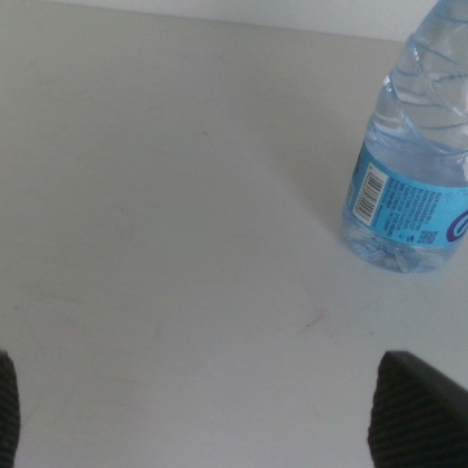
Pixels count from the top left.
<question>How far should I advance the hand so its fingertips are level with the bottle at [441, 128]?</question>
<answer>about 16.6 centimetres</answer>
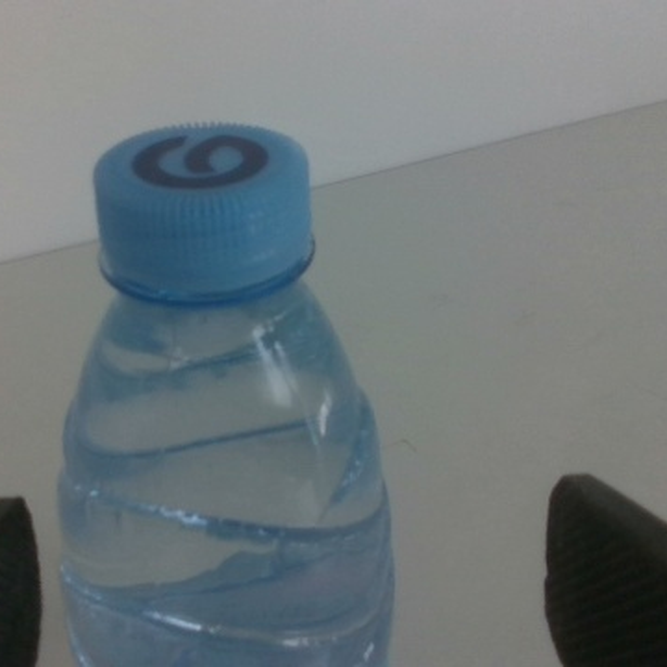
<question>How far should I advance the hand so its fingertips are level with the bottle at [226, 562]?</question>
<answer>about 12.2 centimetres</answer>
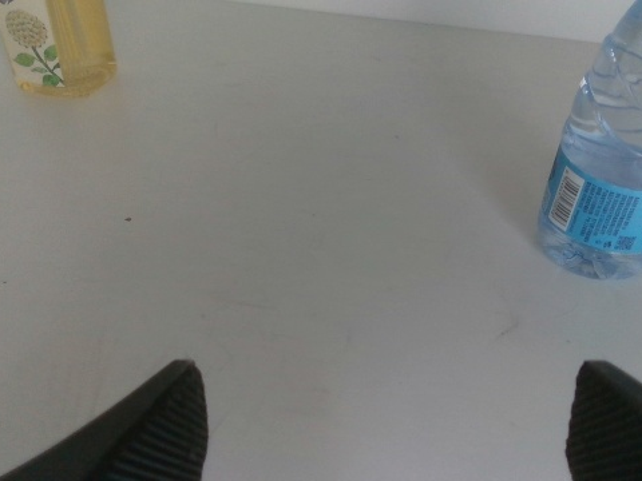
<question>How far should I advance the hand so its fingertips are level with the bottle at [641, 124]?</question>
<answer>about 16.6 centimetres</answer>
